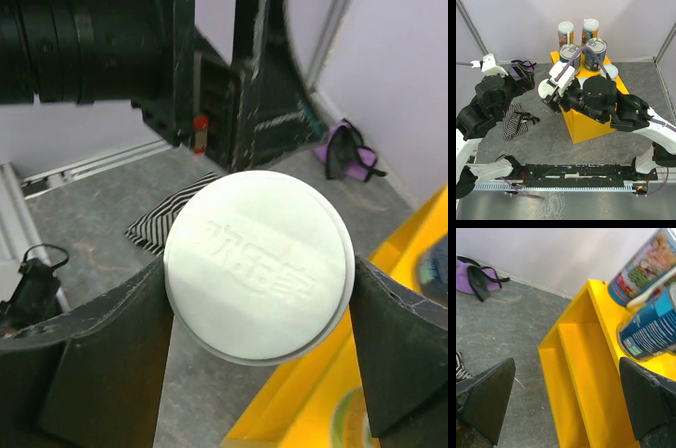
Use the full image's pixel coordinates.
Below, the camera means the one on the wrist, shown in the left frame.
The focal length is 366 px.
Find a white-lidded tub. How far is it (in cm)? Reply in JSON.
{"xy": [257, 266], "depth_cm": 12.0}
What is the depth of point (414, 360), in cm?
8.2
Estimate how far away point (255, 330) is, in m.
0.118
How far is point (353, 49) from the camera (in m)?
0.834
